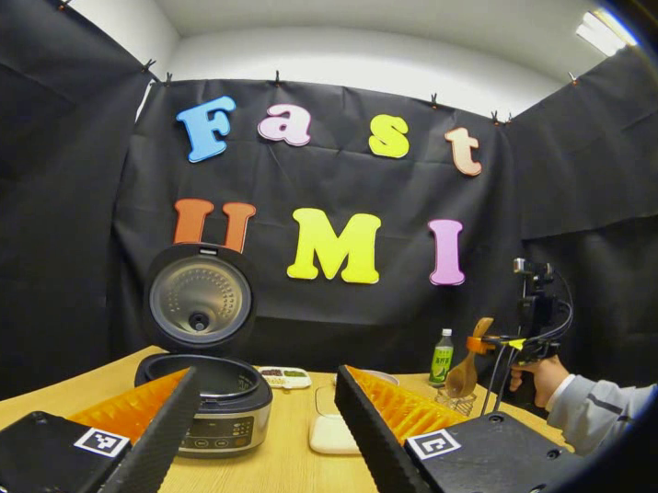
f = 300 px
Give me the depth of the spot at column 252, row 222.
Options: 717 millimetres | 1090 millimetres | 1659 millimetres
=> 1090 millimetres
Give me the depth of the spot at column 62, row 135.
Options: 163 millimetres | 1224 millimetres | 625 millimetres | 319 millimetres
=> 625 millimetres
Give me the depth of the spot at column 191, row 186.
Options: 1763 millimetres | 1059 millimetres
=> 1059 millimetres
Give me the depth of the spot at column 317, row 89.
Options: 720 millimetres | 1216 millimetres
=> 1216 millimetres
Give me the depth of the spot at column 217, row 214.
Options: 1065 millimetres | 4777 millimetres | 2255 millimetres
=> 1065 millimetres
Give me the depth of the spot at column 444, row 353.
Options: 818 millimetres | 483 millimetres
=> 818 millimetres
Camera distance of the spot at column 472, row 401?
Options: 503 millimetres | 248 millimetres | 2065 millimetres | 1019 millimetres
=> 503 millimetres
